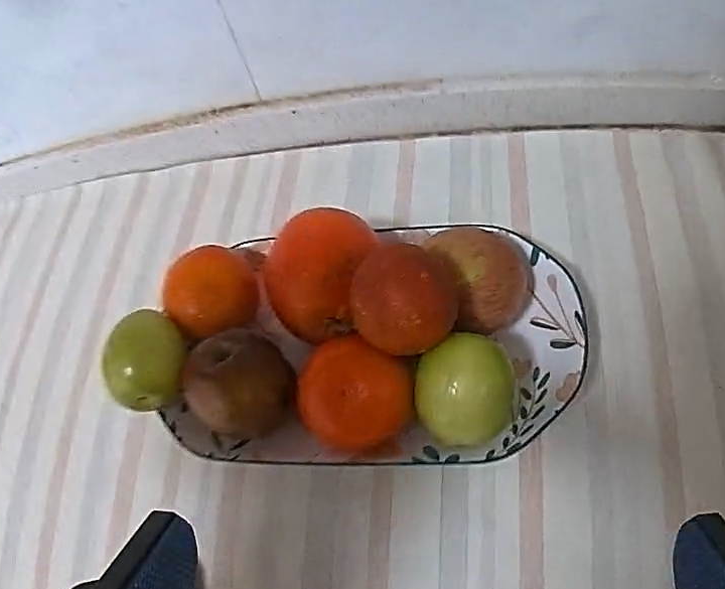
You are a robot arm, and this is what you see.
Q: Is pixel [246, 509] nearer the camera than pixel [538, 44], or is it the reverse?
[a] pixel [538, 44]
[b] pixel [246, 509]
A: b
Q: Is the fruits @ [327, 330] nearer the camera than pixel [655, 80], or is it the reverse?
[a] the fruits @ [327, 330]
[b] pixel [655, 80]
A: a
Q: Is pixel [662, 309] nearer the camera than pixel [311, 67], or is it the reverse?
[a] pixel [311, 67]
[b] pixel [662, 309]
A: b
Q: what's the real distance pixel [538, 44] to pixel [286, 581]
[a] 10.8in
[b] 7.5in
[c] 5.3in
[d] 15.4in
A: d
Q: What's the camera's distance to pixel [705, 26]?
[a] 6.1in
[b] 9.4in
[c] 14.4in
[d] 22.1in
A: c
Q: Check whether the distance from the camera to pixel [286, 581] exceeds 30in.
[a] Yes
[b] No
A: b
